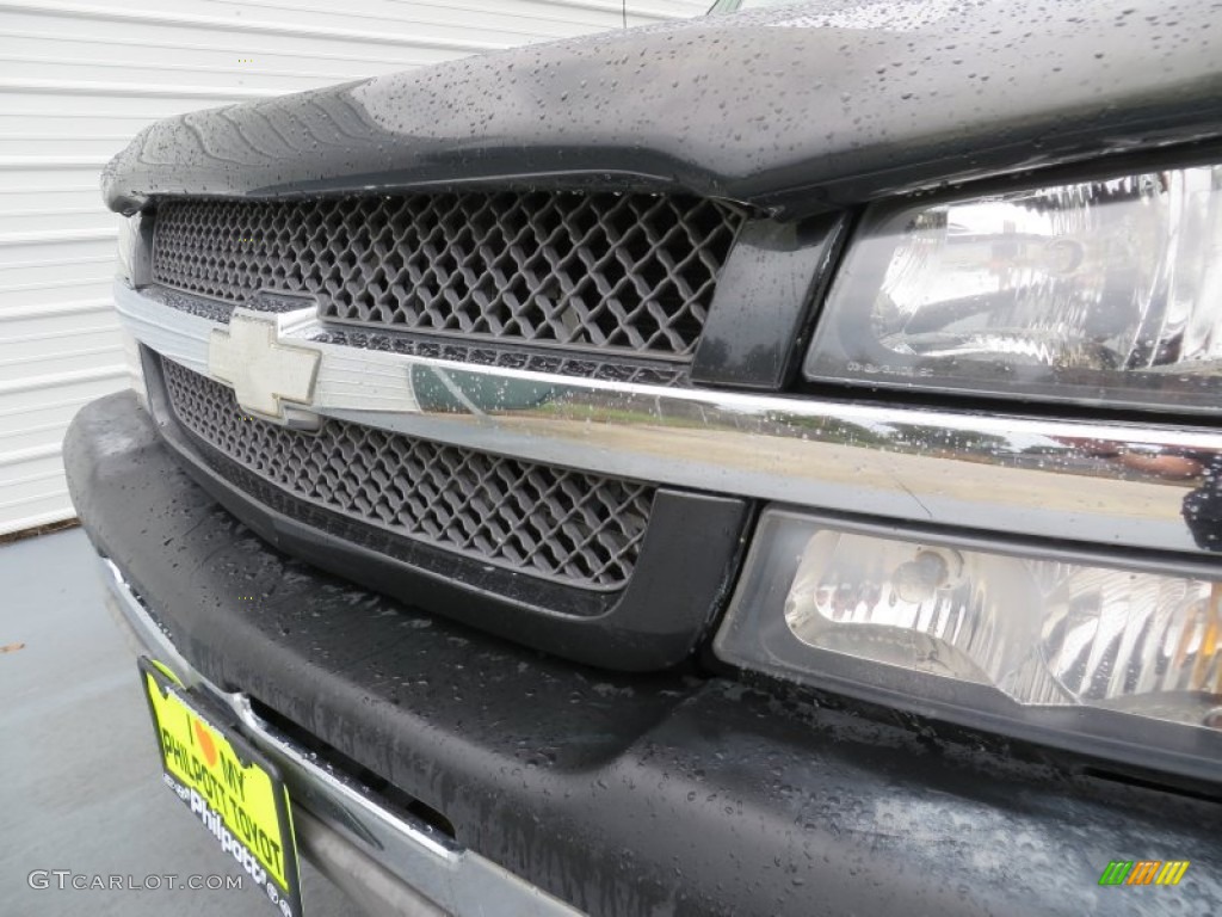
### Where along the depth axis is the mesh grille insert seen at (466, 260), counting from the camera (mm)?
That's 1349 mm.

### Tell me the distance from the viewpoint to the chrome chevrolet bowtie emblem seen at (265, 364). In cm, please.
146.1 cm or so.

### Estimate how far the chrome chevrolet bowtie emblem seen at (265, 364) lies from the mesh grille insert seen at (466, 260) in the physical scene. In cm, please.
Just about 30.3 cm.

